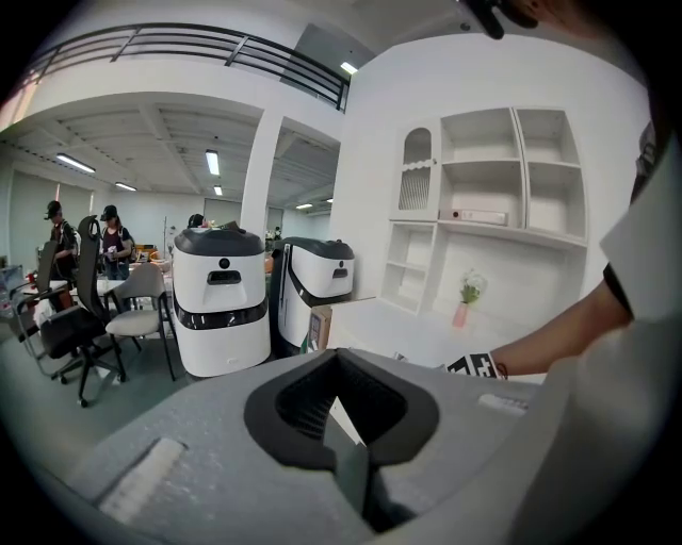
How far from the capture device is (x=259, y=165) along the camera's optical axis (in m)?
1.312

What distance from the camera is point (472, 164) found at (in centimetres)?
58.3

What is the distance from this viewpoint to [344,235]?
1.712 m

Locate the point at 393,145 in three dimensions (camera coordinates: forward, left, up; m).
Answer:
(1.167, -0.465, 1.098)

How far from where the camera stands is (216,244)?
2.191 ft

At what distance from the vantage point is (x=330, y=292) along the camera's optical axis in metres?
1.231

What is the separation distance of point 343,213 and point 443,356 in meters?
1.592

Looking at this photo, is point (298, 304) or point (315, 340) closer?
point (315, 340)

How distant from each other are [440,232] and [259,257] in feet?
3.365

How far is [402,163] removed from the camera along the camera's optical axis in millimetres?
857

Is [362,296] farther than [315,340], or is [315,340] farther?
[362,296]

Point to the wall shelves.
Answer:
(490, 182)

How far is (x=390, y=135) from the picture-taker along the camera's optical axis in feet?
3.864

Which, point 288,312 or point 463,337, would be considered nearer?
point 463,337

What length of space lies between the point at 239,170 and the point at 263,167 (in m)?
2.712

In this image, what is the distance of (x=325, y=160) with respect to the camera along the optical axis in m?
2.611

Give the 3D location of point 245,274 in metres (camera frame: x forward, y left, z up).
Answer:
(0.793, 0.510, -0.021)

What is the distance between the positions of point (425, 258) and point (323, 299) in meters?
0.796
